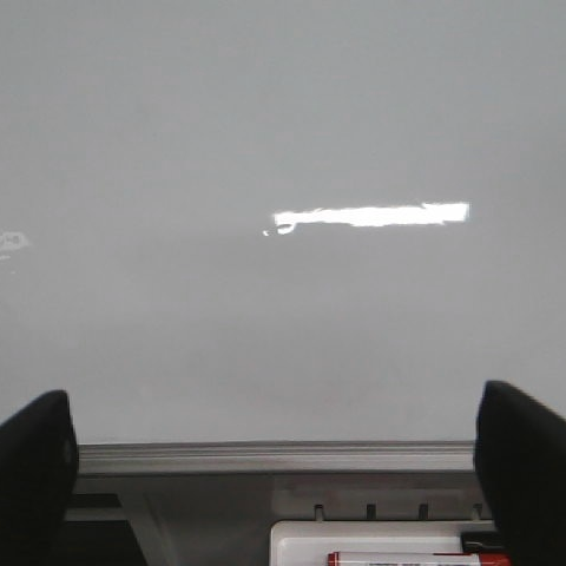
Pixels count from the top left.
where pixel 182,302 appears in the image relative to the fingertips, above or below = Above.
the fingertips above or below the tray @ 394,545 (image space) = Above.
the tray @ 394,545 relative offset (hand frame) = Right by 9 centimeters, then down by 29 centimeters, then forward by 25 centimeters.
